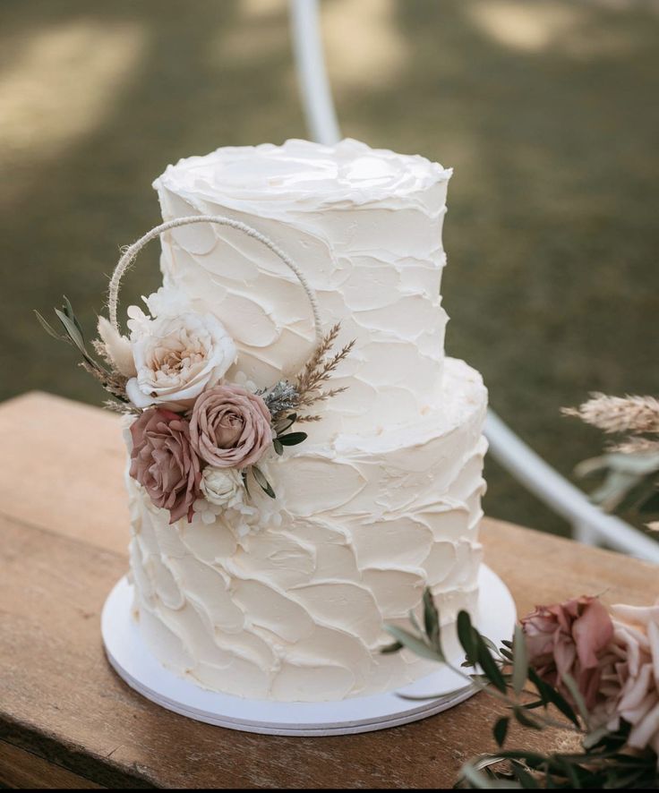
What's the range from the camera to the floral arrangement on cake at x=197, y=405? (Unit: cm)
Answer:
79.7
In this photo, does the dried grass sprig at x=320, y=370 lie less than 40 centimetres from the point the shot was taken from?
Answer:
No
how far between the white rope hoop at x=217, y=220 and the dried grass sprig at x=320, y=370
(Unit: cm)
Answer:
10.3
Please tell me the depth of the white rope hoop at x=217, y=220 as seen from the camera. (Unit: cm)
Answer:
80.4
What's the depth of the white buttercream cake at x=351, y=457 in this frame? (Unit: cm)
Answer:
84.0
